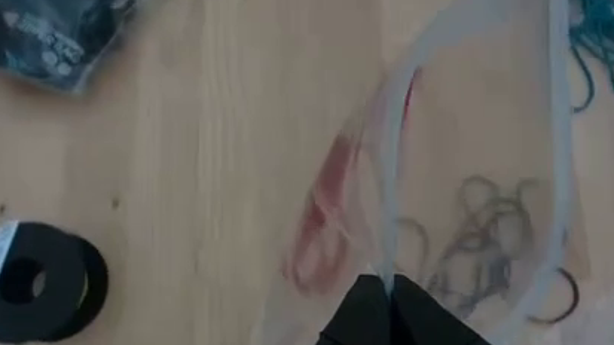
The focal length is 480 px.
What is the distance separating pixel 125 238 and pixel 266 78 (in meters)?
0.14

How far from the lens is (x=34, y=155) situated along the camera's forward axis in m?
0.33

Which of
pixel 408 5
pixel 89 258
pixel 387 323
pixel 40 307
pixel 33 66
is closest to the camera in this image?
pixel 387 323

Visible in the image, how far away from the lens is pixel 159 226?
0.31 metres

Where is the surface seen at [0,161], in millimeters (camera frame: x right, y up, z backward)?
(-199, 6, -329)

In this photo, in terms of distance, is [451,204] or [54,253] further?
[451,204]

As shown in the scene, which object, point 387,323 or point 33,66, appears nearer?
point 387,323

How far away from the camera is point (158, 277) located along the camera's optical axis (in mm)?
303

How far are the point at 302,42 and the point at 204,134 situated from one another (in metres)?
0.10

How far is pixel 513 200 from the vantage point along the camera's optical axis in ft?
1.10

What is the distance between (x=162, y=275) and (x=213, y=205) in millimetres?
54

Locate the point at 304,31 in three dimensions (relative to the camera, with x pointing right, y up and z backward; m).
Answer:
(-0.001, 0.100, -0.356)

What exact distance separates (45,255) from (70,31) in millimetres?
140

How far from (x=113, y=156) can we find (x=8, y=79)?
0.09 m

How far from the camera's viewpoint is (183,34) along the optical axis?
35.7 cm

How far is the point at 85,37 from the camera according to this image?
1.063 ft

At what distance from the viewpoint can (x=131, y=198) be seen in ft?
1.05

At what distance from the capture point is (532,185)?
1.110 feet

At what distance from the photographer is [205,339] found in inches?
11.46

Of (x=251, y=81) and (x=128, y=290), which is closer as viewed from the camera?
(x=128, y=290)

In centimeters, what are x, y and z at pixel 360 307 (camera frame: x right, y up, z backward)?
(1.0, -2.4, -8.4)

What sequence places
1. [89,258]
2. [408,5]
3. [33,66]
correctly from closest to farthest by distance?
[89,258] → [33,66] → [408,5]

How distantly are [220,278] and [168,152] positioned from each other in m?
0.09
